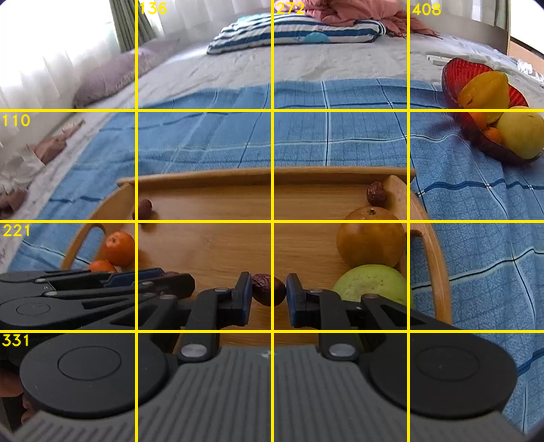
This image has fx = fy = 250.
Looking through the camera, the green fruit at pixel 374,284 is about 13.0 centimetres away.
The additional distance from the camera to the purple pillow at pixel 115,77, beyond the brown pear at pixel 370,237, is 74.6 centimetres.
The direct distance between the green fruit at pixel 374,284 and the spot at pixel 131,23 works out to 171.4 centimetres.
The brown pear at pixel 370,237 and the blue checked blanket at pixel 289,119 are 26.1 centimetres apart.
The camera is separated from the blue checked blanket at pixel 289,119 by 36.3 centimetres.
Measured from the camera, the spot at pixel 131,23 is 101.0 centimetres away.
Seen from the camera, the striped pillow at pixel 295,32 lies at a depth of 74.5 centimetres.
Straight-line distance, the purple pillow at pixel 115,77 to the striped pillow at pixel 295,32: 84.3 centimetres.
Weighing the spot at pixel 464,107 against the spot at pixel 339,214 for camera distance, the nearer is the spot at pixel 339,214.
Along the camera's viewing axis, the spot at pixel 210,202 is 27.2 centimetres out.
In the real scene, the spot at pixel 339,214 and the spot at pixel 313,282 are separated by 7.3 centimetres, point to point.
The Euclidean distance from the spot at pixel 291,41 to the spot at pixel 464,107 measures 71.6 centimetres.
